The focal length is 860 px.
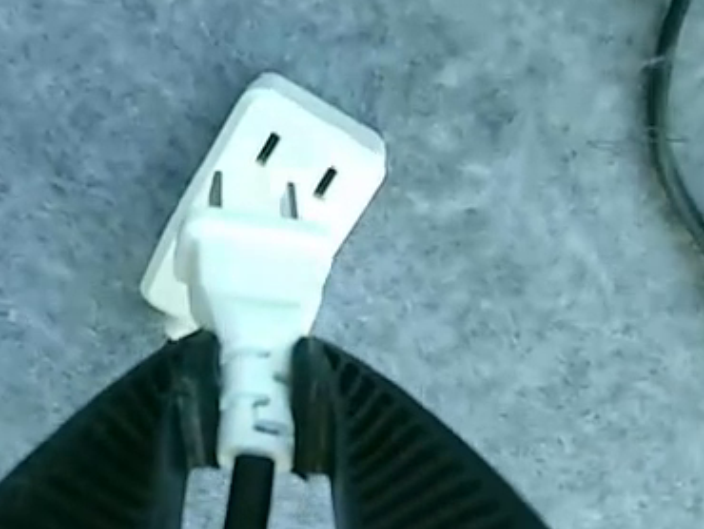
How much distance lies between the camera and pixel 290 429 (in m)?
0.122

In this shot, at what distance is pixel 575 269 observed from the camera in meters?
0.184

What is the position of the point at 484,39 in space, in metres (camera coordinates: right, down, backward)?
(0.025, -0.042, -0.159)

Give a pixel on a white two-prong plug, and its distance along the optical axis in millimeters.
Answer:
(248,284), 133 millimeters

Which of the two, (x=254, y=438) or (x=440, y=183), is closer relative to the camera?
(x=254, y=438)

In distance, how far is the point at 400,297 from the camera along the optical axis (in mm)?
186

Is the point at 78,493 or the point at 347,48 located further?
the point at 347,48

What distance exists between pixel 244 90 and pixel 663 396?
11.7 cm

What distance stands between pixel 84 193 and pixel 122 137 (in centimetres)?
1.5

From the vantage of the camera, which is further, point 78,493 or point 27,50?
point 27,50

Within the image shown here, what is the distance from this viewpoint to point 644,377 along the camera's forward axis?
0.198 metres

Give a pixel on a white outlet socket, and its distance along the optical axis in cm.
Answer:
(301, 149), 14.7 cm

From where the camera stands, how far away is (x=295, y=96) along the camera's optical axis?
153 mm

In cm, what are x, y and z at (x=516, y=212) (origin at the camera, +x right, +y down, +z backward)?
(3.4, -1.1, -17.6)

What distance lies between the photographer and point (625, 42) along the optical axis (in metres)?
0.161

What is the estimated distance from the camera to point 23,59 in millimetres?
158

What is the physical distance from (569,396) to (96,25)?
0.426 ft

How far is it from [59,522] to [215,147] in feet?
0.264

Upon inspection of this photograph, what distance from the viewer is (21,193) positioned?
0.171 metres
